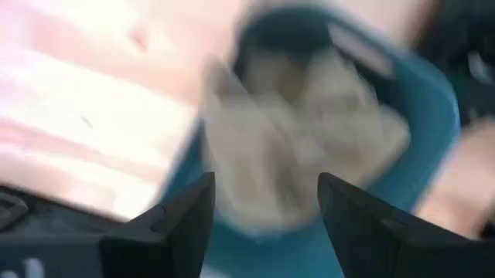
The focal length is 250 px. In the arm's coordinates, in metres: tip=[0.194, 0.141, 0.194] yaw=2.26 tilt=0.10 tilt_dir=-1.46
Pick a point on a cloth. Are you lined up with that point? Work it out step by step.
Cloth: at (303, 127)
Going straight down, the gripper lands at: (270, 127)
Offset right in the picture: about 0.026 m
Offset up in the picture: about -0.001 m
Picture right, in the arm's axes = (cos(yaw), sin(yaw)) = (cos(2.26), sin(2.26)) = (-0.636, 0.772)
Picture up, in the arm's axes = (-sin(yaw), cos(yaw)) = (-0.772, -0.636)
Move = offset right * picture right + offset up * picture up = 0.026 * (-0.636, 0.772) + (-0.001) * (-0.772, -0.636) = (-0.016, 0.021) m
New position = tip + move = (0.194, 0.141) + (-0.016, 0.021) = (0.178, 0.162) m
Distance to move = sqrt((-0.016)^2 + 0.021^2) = 0.026 m
Lined up (within 0.02 m)? 0.026 >= 0.02, so no
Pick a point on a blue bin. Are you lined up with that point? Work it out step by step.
Blue bin: at (296, 255)
Going straight down, the gripper lands at: (270, 127)
Offset right in the picture: about 0.034 m
Offset up in the picture: about -0.157 m
Picture right, in the arm's axes = (cos(yaw), sin(yaw)) = (cos(2.26), sin(2.26)) = (-0.636, 0.772)
Picture up, in the arm's axes = (-sin(yaw), cos(yaw)) = (-0.772, -0.636)
Move = offset right * picture right + offset up * picture up = 0.034 * (-0.636, 0.772) + (-0.157) * (-0.772, -0.636) = (0.100, 0.126) m
New position = tip + move = (0.194, 0.141) + (0.100, 0.126) = (0.294, 0.267) m
Distance to move = sqrt(0.100^2 + 0.126^2) = 0.161 m
Lined up (within 0.02 m)? 0.161 >= 0.02, so no
